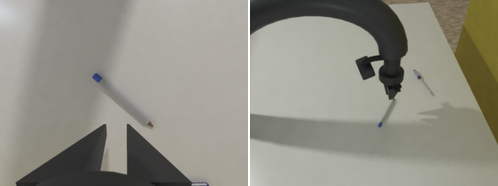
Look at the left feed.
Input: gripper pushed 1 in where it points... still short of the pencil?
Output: yes
